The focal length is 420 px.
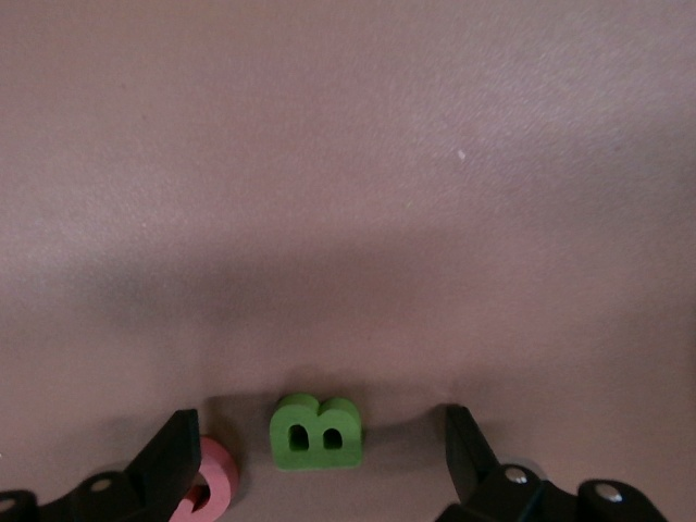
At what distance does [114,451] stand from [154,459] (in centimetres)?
5.7

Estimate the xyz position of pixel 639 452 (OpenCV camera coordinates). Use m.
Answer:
(0.101, 0.066, 0.145)

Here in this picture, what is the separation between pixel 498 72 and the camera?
0.131 meters

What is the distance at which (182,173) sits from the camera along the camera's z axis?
0.142m

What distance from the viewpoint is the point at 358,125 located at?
0.136 meters

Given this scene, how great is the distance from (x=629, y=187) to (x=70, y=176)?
186mm

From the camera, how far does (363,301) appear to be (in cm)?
14.4

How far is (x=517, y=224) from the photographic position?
13.7 centimetres

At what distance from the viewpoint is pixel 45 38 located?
0.454 feet

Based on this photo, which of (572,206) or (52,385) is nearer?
(572,206)

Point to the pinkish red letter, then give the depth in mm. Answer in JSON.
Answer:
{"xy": [209, 482], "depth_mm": 151}

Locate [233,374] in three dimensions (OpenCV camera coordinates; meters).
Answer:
(-0.042, 0.040, 0.151)

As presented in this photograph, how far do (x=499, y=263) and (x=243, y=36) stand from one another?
11.1cm

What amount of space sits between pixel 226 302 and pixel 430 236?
7.3 cm

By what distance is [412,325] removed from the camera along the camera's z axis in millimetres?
144

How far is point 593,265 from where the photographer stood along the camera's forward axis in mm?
137
